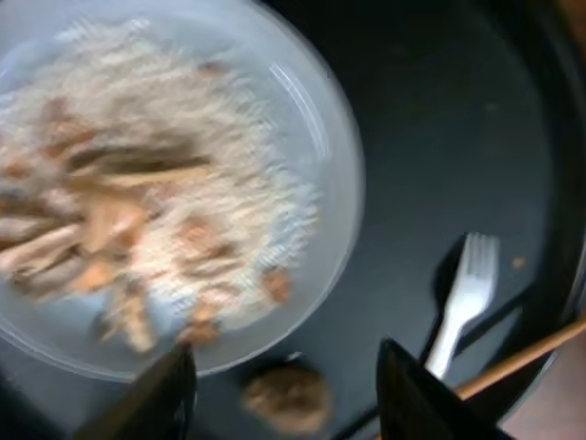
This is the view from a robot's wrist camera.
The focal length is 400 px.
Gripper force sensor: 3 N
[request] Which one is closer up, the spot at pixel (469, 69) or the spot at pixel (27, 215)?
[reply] It looks like the spot at pixel (27, 215) is nearer.
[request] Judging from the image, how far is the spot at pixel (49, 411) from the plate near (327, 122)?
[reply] About 22.0 cm apart.
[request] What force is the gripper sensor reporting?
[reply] 3 N
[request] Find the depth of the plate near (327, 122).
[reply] The depth is 18.5 cm.
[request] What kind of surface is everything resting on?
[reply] A dark, round tray or pan
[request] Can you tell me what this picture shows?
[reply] A blurry close-up shows a clear bowl of pale, shredded-looking material with brownish pieces, next to a white fork and a thin orange-brown stick on a dark round surface, with dark gripper fingers at the bottom edge.
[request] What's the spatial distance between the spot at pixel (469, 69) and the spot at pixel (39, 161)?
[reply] My estimate is 20.8 cm.
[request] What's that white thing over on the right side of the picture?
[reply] A fork
